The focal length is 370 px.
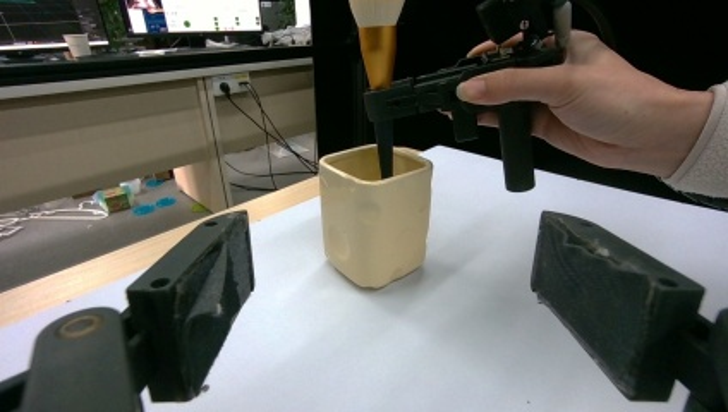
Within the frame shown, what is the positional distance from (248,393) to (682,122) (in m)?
0.329

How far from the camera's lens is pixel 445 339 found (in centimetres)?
29.4

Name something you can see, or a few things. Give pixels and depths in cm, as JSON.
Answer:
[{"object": "brush", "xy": [378, 52], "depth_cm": 28.7}, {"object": "cup", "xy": [375, 224], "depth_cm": 30.5}]

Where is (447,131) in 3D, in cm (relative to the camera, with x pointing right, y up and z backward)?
(28.5, 25.6, -127.6)

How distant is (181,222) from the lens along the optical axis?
1.806 metres

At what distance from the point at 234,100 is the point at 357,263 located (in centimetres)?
146.7

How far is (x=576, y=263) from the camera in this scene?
0.274ft

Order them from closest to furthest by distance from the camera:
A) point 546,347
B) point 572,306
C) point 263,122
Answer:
point 572,306 < point 546,347 < point 263,122

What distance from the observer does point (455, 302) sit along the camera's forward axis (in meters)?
0.331

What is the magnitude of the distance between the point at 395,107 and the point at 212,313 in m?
0.244

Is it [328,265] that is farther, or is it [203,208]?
[203,208]

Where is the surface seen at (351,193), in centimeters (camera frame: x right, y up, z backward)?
(-1.0, 1.0, -30.2)

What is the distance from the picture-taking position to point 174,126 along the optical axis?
1.475m

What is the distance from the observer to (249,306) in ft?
1.079

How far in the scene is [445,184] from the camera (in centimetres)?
56.5

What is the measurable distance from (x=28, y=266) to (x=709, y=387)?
2.004m

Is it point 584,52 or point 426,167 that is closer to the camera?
point 584,52

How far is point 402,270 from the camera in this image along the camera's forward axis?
349 mm
